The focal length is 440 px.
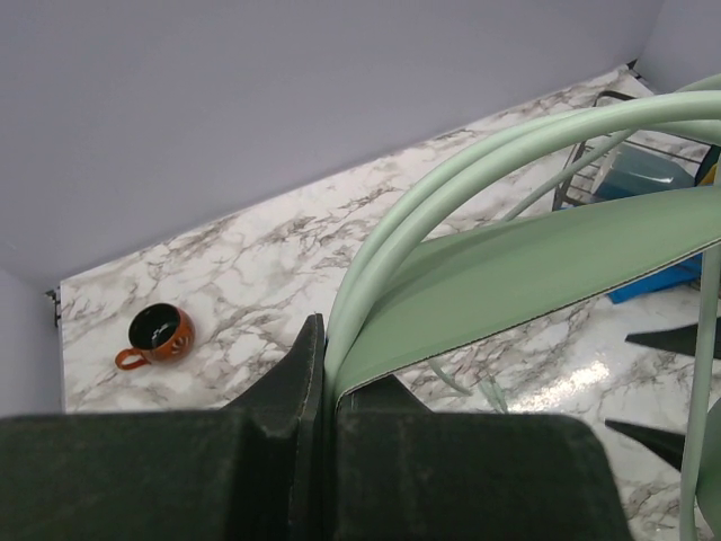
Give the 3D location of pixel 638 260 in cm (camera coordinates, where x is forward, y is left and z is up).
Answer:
(9.0, -5.7, 0.3)

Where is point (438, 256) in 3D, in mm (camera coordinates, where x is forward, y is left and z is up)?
(116, -20, 5)

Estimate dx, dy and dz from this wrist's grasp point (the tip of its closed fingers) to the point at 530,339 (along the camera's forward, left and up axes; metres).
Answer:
(0.450, -0.233, -0.068)

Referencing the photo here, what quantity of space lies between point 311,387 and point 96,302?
741 millimetres

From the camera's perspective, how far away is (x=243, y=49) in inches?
21.90

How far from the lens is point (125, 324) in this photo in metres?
0.677

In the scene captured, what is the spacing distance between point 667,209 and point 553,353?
0.535 metres

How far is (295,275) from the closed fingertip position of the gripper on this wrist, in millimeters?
550

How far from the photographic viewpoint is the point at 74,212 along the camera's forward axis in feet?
2.127

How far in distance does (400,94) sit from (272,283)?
366mm

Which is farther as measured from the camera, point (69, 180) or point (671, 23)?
point (671, 23)

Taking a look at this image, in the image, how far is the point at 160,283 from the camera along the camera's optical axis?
27.88 inches

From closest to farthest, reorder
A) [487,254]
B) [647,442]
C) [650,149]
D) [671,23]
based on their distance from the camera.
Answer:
[487,254] → [647,442] → [650,149] → [671,23]

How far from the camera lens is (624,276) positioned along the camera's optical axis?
88 millimetres

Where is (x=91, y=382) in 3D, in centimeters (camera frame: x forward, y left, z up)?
(63.3, 39.4, -15.5)

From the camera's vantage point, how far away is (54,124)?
21.19 inches

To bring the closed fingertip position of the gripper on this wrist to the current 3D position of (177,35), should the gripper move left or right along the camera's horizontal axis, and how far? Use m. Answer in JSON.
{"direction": "left", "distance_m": 0.212}

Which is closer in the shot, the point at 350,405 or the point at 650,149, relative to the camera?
the point at 350,405

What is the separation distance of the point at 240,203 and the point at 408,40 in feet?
1.230

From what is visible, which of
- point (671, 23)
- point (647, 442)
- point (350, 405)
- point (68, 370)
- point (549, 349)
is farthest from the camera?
point (671, 23)

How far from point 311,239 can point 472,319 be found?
641 millimetres

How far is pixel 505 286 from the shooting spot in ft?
0.317

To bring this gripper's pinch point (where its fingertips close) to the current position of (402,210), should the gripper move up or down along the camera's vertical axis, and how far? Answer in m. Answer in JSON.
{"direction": "up", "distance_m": 0.035}

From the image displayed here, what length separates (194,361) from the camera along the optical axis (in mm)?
634

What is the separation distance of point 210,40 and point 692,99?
22.18 inches

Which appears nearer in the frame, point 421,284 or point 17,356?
point 421,284

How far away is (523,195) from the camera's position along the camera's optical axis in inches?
28.37
